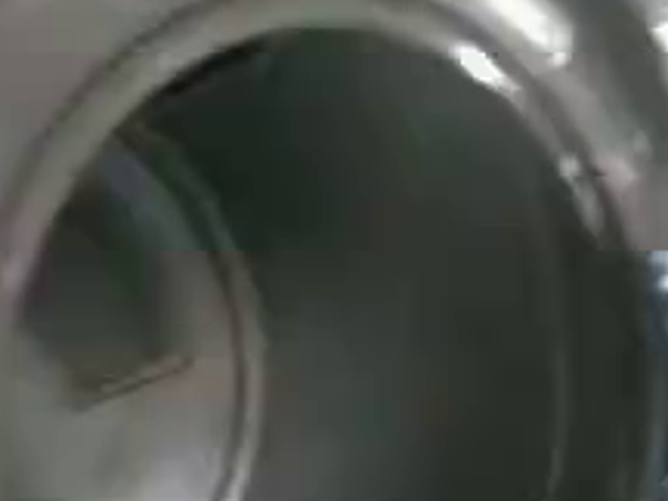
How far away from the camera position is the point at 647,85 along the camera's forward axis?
1.776 ft

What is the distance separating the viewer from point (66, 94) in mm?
377

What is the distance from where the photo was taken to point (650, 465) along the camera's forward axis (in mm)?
578

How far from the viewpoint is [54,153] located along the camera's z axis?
375 millimetres

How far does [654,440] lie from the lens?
577 mm

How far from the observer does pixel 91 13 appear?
0.383 meters

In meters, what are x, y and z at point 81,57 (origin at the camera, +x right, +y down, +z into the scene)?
(-0.091, -0.069, 0.380)

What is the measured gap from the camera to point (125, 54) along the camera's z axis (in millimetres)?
393

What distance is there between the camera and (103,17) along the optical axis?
0.386m

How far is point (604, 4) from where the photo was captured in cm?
52.6

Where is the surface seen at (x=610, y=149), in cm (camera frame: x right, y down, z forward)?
(14.5, -5.1, 54.2)
